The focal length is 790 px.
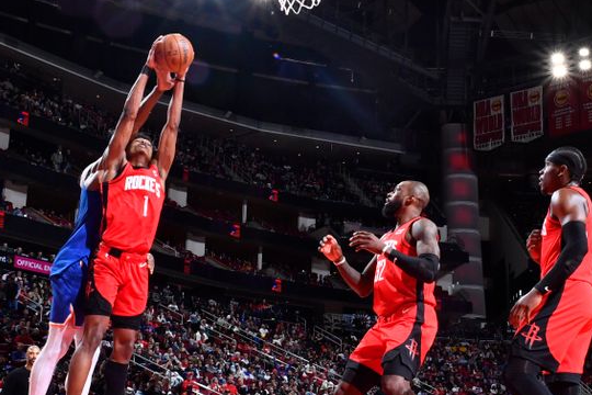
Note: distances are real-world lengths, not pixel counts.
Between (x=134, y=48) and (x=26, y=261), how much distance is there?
12022mm

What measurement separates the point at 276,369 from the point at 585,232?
20.5 metres

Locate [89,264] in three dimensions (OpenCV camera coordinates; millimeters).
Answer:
(-1273, 415, 4806)

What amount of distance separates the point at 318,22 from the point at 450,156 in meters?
9.43

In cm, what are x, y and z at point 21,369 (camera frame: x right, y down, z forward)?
(-304, 190, 854)

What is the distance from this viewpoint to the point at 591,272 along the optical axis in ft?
16.3

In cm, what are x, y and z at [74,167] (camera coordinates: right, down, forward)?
(-845, -115, 2980)

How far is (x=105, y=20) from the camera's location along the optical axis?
106ft

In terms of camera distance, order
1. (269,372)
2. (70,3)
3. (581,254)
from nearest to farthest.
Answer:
1. (581,254)
2. (269,372)
3. (70,3)

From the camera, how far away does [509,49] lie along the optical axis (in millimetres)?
37207

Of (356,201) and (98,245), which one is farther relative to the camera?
(356,201)

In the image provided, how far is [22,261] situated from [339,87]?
60.5 ft

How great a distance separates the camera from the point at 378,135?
36.8m

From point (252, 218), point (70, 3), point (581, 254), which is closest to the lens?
point (581, 254)

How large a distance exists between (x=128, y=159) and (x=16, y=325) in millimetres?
14486

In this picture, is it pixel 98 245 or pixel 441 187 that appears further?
pixel 441 187

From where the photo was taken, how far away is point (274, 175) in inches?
1394

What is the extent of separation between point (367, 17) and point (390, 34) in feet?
4.79

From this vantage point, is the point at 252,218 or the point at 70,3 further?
the point at 252,218

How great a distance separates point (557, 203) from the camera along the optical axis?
4897 mm

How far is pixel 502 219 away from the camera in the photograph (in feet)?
130

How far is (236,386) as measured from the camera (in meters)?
20.4

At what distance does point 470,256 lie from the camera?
3431 centimetres
